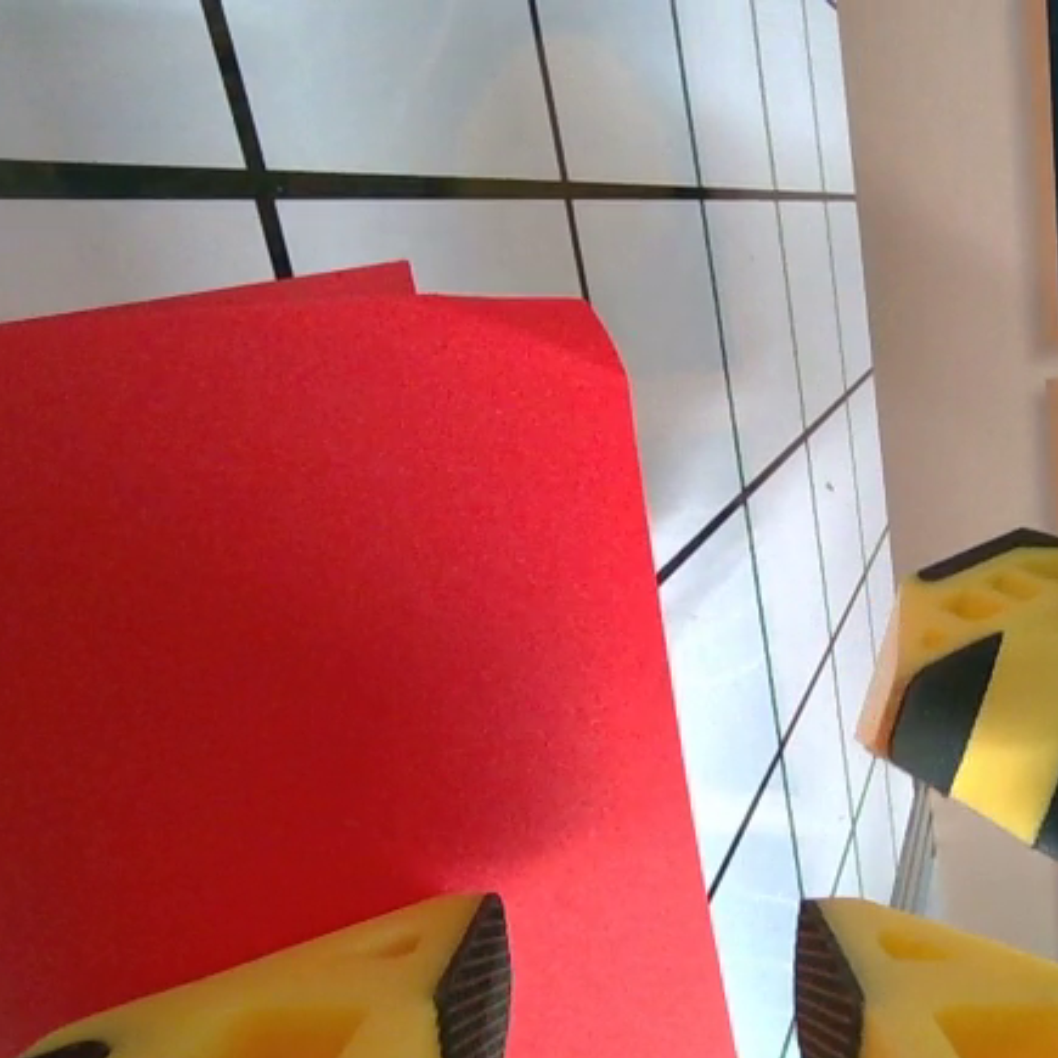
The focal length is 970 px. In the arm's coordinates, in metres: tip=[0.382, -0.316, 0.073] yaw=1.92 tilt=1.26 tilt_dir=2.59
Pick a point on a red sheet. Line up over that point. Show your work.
Red sheet: pixel (266, 633)
Spot straight below the gripper: (181, 900)
Error right in the image: about -0.022 m, ignoring height (the point only appears right of the landing spot because of the viewpoint)
Error up in the image: about 0.029 m
Image right, in the arm's axes = (cos(yaw), sin(yaw)) = (cos(1.92), sin(1.92)) = (-0.342, 0.940)
Image up, in the arm's axes = (-sin(yaw), cos(yaw)) = (-0.940, -0.342)
Move = error right * image right + error up * image up = -0.022 * (-0.342, 0.940) + 0.029 * (-0.940, -0.342) = (-0.020, -0.031) m
Goal = tip + move = (0.382, -0.316) + (-0.020, -0.031) = (0.362, -0.347) m
Length of the move = sqrt((-0.020)^2 + (-0.031)^2) = 0.037 m
Already lined up (within 0.02 m)? 0.037 >= 0.02, so no
